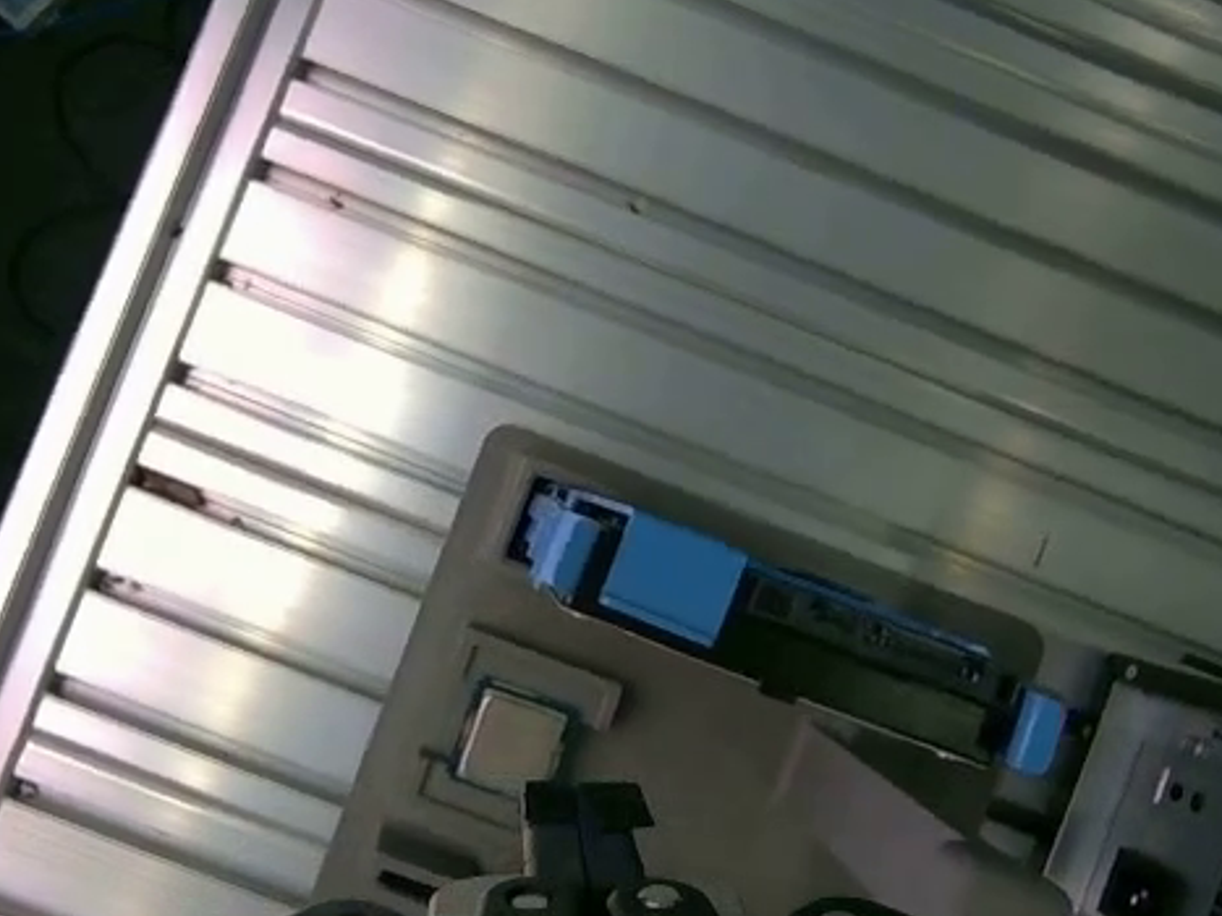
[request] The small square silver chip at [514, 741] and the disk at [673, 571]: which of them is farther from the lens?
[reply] the small square silver chip
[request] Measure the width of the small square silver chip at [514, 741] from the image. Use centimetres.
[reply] 3.3 cm
